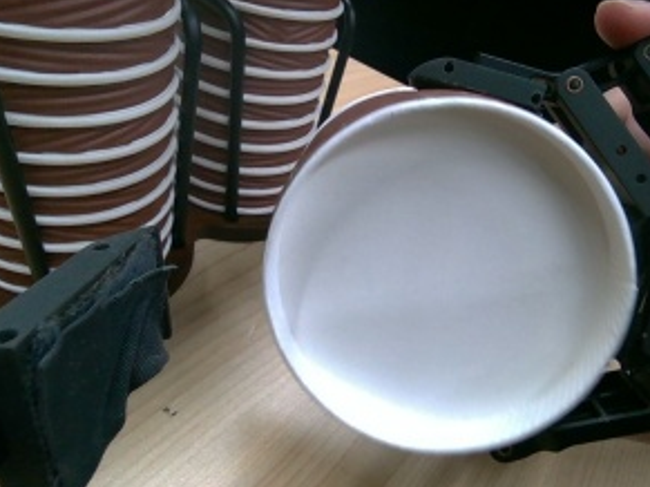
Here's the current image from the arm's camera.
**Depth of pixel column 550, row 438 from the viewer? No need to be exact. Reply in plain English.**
The distance from the camera to pixel column 550, row 438 is 148 millimeters.

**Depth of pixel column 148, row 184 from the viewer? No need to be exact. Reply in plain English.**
The distance from the camera to pixel column 148, row 184 is 200 millimeters.

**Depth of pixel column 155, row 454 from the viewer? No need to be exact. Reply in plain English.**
The distance from the camera to pixel column 155, row 454 is 184 millimeters.

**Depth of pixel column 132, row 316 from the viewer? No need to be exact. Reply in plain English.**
The distance from the camera to pixel column 132, row 316 is 79 millimeters.

